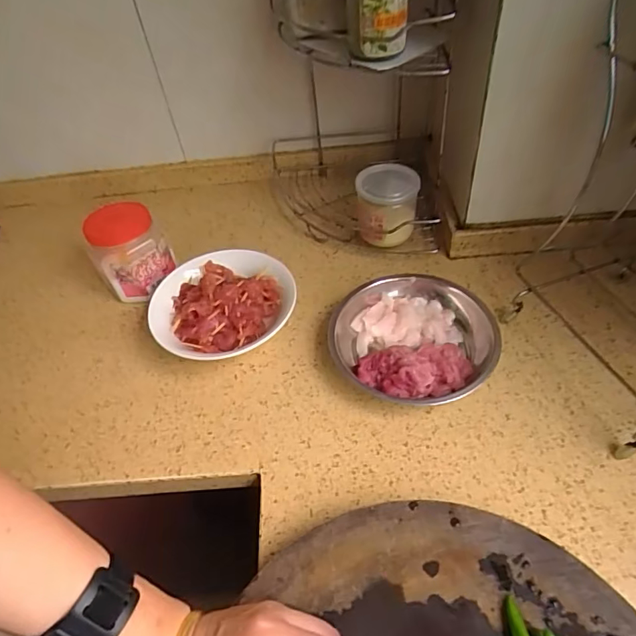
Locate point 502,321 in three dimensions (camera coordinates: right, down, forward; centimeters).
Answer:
(23.9, 0.4, 62.3)

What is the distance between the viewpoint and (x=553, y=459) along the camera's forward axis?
0.498 m

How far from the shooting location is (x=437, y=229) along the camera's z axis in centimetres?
73.0

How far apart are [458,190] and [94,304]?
55.4 cm

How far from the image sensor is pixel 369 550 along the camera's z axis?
16.30 inches

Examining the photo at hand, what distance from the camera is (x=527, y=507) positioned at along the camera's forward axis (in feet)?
1.533

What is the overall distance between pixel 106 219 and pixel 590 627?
679 mm

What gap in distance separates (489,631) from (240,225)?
0.635 metres

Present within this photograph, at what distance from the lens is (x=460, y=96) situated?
23.76 inches

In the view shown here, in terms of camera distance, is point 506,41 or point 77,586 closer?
point 77,586

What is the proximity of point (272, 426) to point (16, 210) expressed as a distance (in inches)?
28.40

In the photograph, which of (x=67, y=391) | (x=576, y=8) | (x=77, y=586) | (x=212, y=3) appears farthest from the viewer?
(x=212, y=3)

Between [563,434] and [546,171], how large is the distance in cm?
35.9

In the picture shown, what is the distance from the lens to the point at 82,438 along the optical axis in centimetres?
56.2

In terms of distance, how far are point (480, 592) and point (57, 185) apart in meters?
0.923

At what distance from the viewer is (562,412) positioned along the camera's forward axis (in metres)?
0.533

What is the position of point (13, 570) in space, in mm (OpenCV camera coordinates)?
(-187, 155, 295)

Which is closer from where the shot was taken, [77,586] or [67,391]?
[77,586]

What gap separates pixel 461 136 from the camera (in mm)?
636

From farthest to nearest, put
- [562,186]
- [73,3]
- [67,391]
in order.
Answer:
[73,3], [562,186], [67,391]

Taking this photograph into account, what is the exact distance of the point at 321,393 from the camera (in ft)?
1.882

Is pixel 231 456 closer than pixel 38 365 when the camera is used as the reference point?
Yes

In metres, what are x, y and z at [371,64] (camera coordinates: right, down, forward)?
(0.063, -0.298, 0.567)
